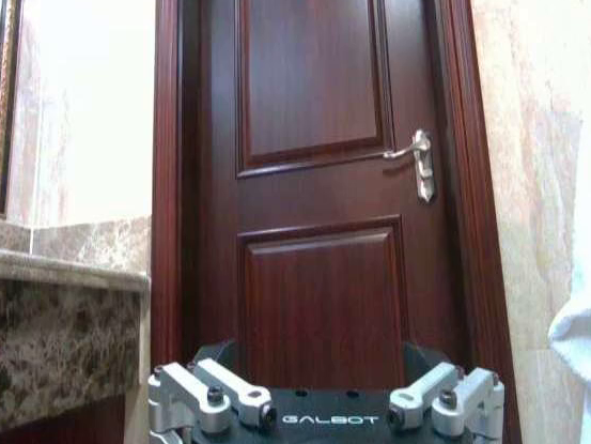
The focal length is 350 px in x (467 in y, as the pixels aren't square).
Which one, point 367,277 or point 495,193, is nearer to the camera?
point 495,193

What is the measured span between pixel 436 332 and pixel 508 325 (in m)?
0.17

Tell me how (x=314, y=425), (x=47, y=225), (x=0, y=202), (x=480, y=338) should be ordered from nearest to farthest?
(x=314, y=425), (x=480, y=338), (x=0, y=202), (x=47, y=225)

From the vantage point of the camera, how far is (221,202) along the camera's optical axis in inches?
39.62

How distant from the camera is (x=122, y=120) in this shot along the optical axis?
1.00 metres

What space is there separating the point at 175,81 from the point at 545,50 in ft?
3.05

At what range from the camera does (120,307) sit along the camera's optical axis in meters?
0.80

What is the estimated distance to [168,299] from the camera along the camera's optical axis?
880mm

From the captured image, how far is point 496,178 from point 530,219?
0.320ft

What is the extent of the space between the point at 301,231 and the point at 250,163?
216 mm

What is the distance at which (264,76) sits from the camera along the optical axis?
3.419 feet

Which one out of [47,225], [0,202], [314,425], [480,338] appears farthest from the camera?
[47,225]

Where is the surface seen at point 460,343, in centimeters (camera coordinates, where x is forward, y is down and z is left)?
(80.3, 21.5, -38.8)

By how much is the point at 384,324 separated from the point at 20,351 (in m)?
0.74

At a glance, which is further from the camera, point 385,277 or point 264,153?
point 264,153

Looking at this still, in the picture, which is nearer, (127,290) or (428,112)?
(127,290)

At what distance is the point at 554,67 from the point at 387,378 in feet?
2.19

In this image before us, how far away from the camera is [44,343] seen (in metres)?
0.60

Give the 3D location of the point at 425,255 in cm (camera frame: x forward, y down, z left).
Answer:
(87.3, 6.3, -33.1)

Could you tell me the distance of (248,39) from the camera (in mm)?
1071

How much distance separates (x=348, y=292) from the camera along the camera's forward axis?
0.90m

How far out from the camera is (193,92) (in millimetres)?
1039

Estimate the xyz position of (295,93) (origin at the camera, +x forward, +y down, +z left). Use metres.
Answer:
(1.014, -0.278, 0.000)
